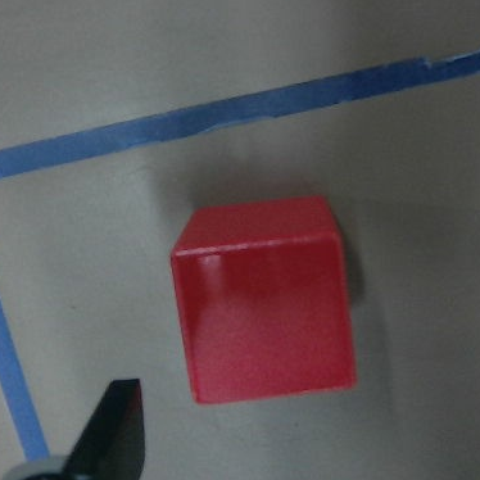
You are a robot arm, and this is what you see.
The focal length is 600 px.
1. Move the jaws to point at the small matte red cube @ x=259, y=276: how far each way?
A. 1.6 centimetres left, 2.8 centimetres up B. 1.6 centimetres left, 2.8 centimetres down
A
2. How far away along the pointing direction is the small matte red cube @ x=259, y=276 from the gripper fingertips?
1.2 centimetres.
